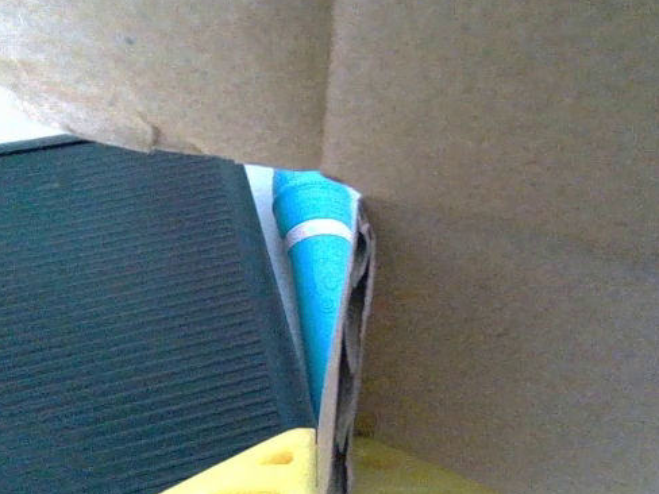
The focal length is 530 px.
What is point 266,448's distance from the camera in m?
0.083

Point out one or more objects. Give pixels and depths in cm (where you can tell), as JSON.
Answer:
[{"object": "paper box", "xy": [547, 344]}, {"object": "black case", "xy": [61, 344], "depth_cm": 20.5}, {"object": "cyan strip", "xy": [318, 250], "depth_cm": 27.5}]

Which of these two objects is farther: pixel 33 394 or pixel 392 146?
pixel 33 394

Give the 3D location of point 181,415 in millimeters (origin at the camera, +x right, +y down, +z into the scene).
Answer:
(-54, 62, 192)

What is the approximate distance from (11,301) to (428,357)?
0.638ft

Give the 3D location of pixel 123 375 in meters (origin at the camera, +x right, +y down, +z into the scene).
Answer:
(-0.079, 0.049, 0.199)

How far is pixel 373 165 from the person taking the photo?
0.231 feet

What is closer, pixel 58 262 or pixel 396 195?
pixel 396 195

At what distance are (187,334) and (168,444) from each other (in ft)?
0.143

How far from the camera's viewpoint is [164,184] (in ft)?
0.840

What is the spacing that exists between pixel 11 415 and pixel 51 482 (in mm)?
31

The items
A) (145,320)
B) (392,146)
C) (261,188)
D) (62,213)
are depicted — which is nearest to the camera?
(392,146)

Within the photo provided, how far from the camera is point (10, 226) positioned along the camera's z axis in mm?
237

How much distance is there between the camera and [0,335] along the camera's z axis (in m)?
0.206

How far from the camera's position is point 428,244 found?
7.8cm

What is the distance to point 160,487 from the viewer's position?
0.177m

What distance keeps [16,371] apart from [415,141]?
0.635ft

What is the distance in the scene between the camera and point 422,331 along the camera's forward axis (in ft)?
0.281
